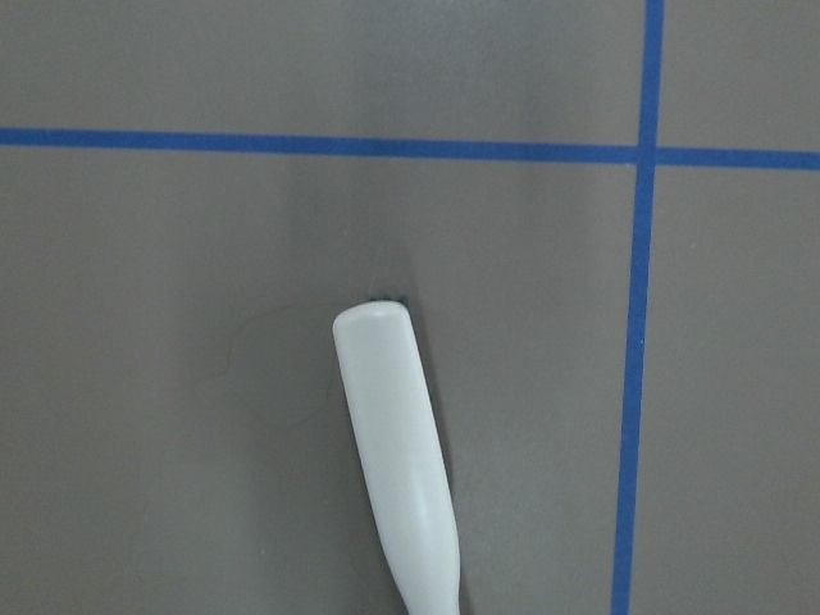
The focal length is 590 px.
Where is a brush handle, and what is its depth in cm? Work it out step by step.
Location: (382, 374)
Opposite edges: (363, 469), (440, 452)
Size in pixels = sqrt((440 - 363)^2 + (469 - 452)^2) = 79 px
True size ≈ 3.9 cm
Depth = focal length * true size / size in pixels = 590 * 3.9 / 79 = 29.1 cm
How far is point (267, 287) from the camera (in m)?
0.34
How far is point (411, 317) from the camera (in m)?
0.33
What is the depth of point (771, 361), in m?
0.33
